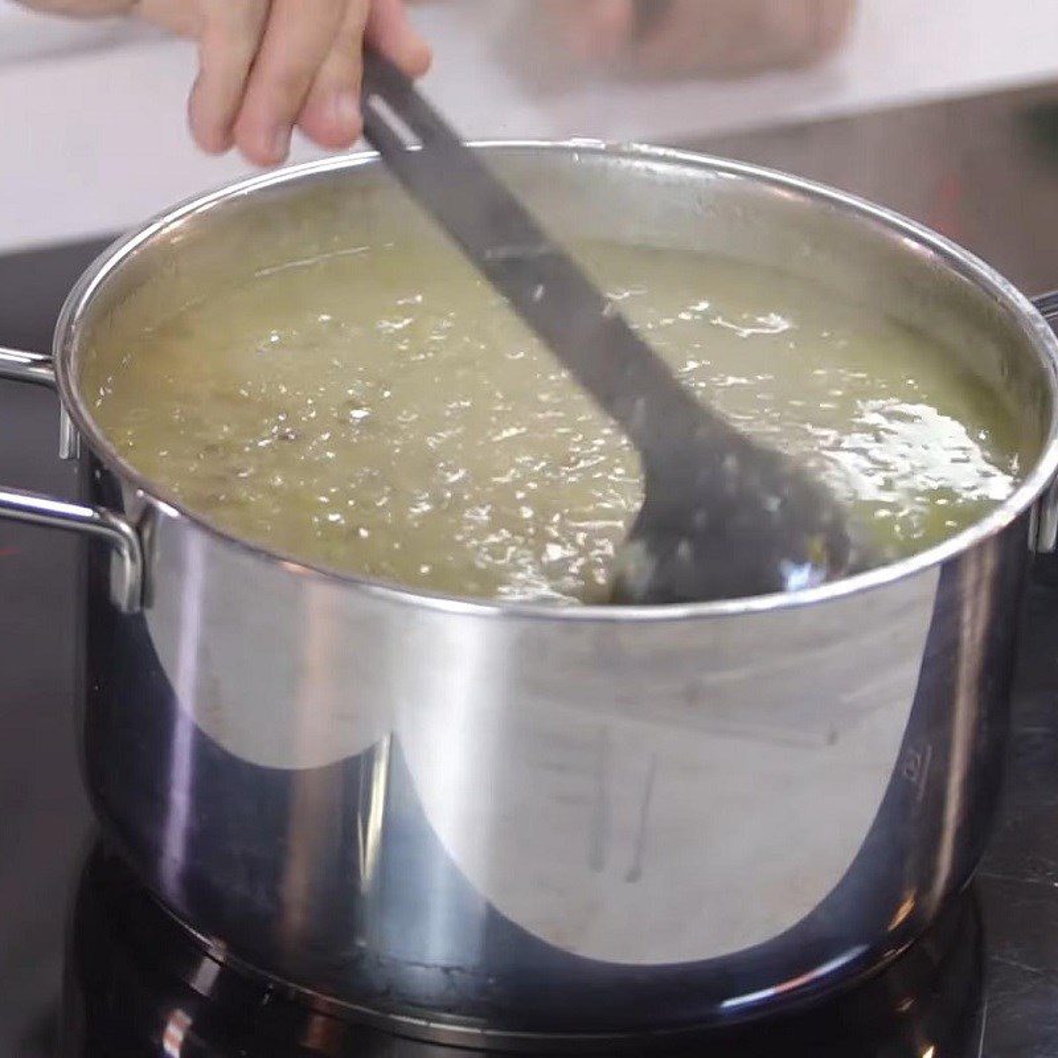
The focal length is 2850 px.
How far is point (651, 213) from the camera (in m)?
0.81
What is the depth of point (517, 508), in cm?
70.7
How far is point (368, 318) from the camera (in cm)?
80.5
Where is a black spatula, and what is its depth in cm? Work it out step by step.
Location: (673, 435)
Edges: (368, 58), (788, 586)
Apparent span = √((788 − 368)² + (586 − 58)²) = 675 px
Actual span ≈ 16.6 cm
Depth = focal length × actual span / apparent span = 2850 × 16.6 / 675 = 70.1 cm
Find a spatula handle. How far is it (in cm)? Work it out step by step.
Location: (527, 263)
Edges: (364, 77), (677, 442)
Apparent span = √((677 − 364)² + (442 − 77)²) = 481 px
Actual span ≈ 12.5 cm
Depth = focal length × actual span / apparent span = 2850 × 12.5 / 481 = 74.1 cm
